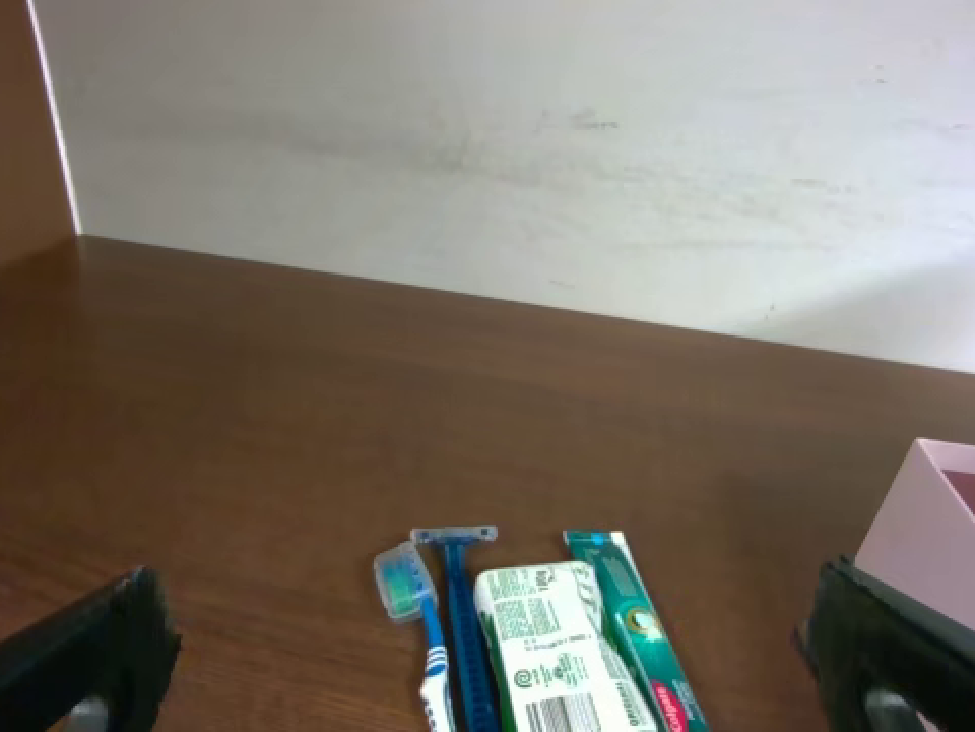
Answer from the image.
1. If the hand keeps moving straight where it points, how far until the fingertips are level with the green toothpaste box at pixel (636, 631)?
141 mm.
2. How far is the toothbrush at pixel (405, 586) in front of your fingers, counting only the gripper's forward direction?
164 mm.
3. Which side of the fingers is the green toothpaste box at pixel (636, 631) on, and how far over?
Right: 65 mm.
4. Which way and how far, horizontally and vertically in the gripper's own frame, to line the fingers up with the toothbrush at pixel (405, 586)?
Left: 41 mm, down: 158 mm.
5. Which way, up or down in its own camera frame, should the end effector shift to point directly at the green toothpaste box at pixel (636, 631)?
Down.
